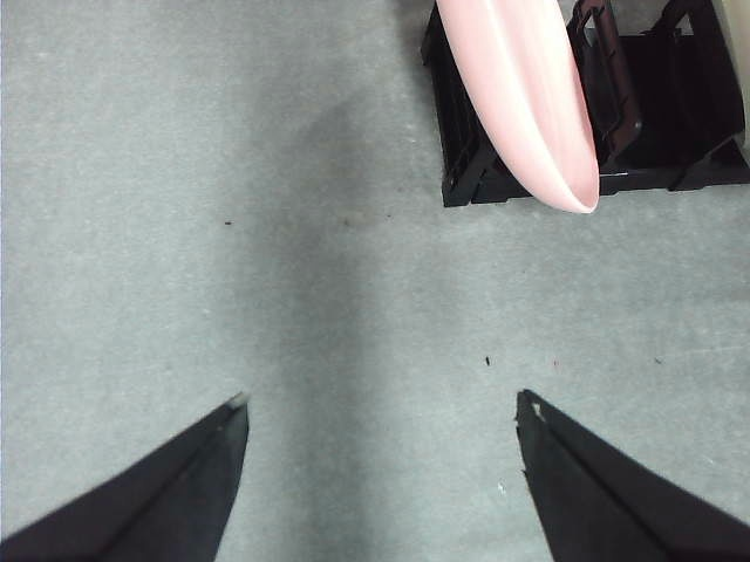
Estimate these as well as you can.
Does the pink plate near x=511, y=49 appear on the right-hand side relative to the gripper?
Yes
Looking down the gripper's axis, how far ahead of the tips is the pink plate?
Close to 14 cm.
From the camera's perspective on the wrist, up or down to point at the pink plate?
I'd say up.
